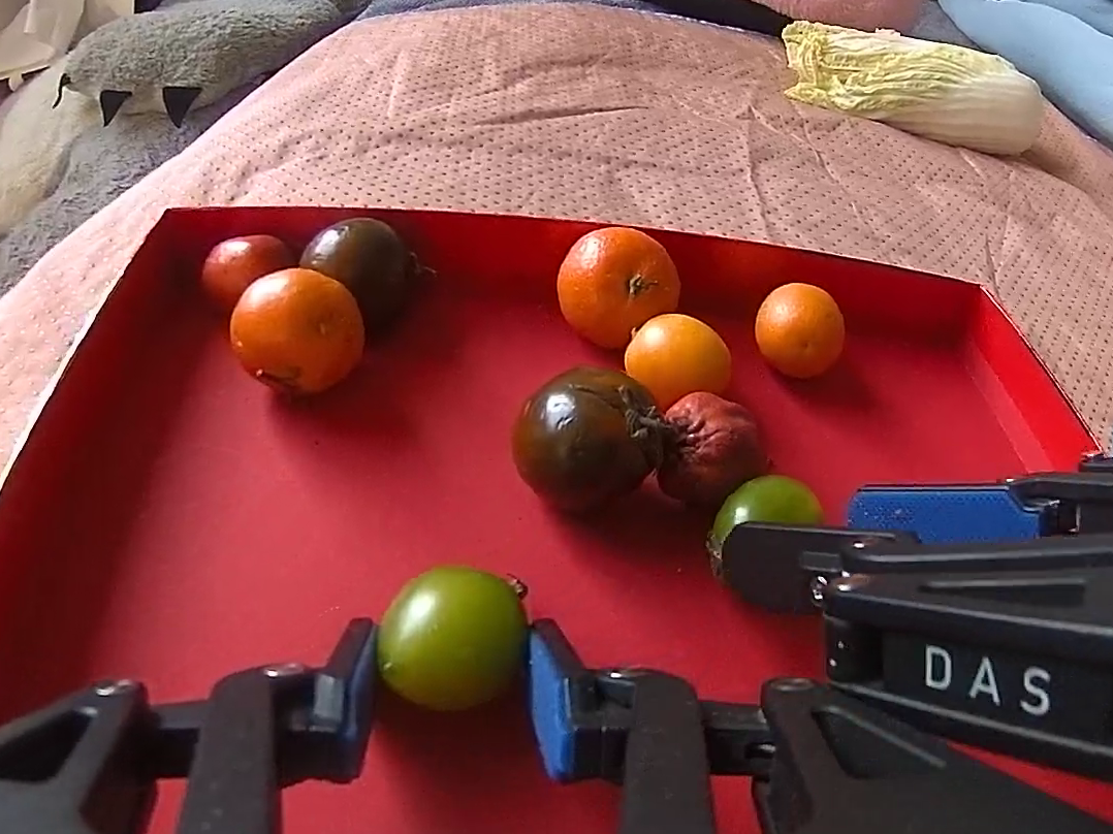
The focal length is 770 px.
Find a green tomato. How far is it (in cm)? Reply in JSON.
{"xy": [454, 631], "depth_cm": 14.2}
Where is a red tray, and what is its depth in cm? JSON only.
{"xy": [179, 528], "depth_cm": 19.6}
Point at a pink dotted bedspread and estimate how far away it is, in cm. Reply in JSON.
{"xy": [500, 109], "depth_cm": 38.3}
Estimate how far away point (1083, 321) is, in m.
0.302
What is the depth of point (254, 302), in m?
0.210
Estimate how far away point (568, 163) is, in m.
0.360
